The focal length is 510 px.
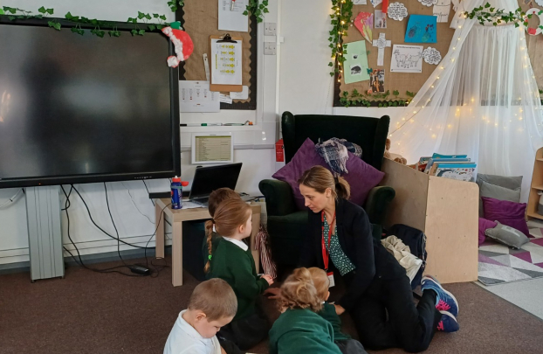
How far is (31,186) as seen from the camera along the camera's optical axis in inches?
129

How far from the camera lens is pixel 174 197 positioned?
134 inches

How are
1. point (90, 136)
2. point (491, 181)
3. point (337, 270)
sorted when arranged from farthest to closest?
point (491, 181) > point (90, 136) > point (337, 270)

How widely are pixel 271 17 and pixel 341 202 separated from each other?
190 cm

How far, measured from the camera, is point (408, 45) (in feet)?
14.5

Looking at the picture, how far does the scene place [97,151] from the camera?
11.0ft

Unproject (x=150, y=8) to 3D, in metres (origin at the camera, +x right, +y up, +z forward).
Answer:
(-0.85, 1.19, 3.60)

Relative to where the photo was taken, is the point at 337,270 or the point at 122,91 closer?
the point at 337,270

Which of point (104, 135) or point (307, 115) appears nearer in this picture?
point (104, 135)

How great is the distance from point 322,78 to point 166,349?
2.86 m

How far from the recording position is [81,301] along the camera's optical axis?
3115 mm

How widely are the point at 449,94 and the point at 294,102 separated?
1447 mm

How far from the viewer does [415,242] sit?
3.24 m

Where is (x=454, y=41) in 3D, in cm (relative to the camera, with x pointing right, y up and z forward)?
(164, 121, 442)

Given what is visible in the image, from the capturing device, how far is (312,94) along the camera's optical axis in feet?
13.7

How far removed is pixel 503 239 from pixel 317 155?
1.74 meters

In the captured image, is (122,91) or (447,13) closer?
(122,91)

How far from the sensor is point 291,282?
197cm

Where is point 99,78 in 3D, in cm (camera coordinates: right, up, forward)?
(-110, 63, 327)

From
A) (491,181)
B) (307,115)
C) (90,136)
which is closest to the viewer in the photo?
(90,136)

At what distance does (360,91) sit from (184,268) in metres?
2.09

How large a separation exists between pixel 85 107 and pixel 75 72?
222 mm

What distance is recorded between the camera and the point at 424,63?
449 centimetres
